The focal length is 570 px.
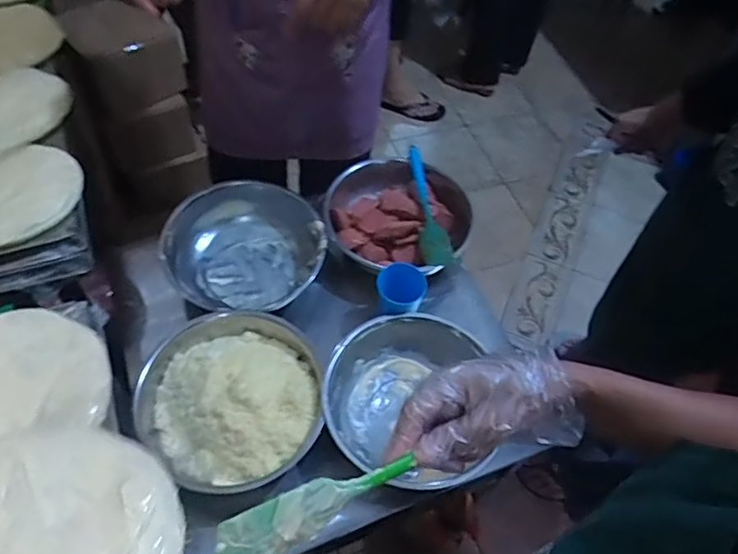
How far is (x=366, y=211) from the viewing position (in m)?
1.044

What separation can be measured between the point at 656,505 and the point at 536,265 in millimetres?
1597

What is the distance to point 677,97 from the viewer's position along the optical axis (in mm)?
889

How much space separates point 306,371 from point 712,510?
63.5cm

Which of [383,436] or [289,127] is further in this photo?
[289,127]

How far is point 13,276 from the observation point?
0.803 metres

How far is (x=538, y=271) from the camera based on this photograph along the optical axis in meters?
1.831

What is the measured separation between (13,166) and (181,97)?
896 millimetres

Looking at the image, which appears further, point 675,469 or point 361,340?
point 361,340

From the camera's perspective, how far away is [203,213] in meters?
1.010

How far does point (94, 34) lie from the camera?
4.780 feet

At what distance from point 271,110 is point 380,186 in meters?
0.266

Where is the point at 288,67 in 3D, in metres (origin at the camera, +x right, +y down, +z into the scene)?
(-0.142, -0.367, 0.997)

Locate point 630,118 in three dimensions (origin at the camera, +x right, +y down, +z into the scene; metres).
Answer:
(0.464, -0.280, 1.008)

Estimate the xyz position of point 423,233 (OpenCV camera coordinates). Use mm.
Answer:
(96, -76, 1002)

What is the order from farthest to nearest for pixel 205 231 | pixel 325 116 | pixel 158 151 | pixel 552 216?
pixel 552 216
pixel 158 151
pixel 325 116
pixel 205 231

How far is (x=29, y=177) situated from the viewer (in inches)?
32.03

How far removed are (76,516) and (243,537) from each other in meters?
0.119

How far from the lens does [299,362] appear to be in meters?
0.868

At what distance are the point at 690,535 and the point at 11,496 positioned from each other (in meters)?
0.407

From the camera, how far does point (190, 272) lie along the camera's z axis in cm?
96.2

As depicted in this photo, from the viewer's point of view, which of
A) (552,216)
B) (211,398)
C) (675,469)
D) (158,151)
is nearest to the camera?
(675,469)

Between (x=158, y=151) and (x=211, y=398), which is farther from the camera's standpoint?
(x=158, y=151)
